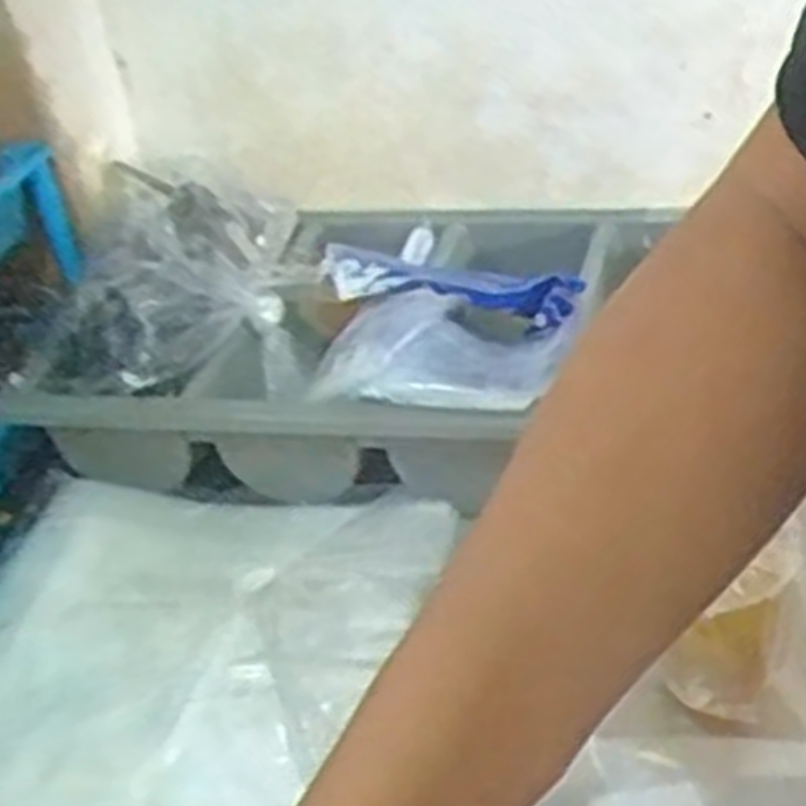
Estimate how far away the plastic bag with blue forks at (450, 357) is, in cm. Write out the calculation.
Endpoints: (321, 262), (585, 288)
Actual size ≈ 16.8 cm
Size in the image = √((585 − 321)² + (288 − 262)²) = 265 px
Focal length ≈ 1230 px
Distance from the camera = focal length × actual size / size in the image = 1230 × 16.8 / 265 = 78.0 cm
